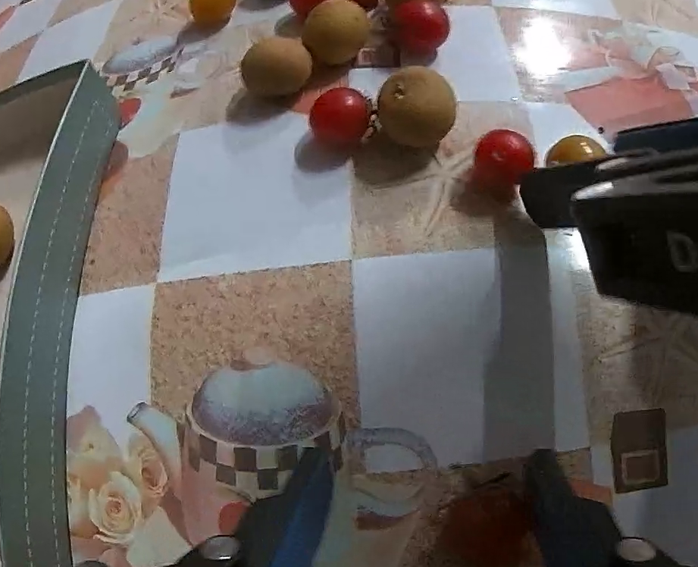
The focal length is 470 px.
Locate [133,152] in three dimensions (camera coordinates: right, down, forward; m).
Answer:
(-0.088, -0.054, 0.171)

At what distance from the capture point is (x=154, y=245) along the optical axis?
0.505 feet

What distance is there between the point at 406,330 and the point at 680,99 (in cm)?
16.2

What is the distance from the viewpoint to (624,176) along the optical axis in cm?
7.0

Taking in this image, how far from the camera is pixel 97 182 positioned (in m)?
0.162

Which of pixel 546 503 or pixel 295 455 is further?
pixel 295 455

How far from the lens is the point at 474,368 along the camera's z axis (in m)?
0.128

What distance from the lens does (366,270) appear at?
14.1 cm

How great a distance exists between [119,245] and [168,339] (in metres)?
0.044

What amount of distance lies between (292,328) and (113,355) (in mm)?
64

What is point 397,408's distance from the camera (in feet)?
0.414

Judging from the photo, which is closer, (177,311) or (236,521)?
(236,521)

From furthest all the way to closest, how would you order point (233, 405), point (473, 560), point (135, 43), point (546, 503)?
point (135, 43) → point (233, 405) → point (473, 560) → point (546, 503)

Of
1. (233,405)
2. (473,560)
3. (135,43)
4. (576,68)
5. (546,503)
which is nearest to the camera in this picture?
(546,503)

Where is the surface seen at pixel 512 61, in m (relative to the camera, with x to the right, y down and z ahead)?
(0.063, -0.093, 0.168)

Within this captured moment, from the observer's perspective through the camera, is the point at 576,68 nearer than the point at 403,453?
No

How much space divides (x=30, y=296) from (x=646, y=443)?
193mm

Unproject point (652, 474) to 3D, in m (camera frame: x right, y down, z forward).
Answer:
(0.090, 0.056, 0.110)

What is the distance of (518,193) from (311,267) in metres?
0.071

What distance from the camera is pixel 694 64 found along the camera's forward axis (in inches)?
6.51

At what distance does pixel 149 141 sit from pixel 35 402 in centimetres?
10.6

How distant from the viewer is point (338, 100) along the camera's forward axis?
146mm

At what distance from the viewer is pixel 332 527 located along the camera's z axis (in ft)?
0.384
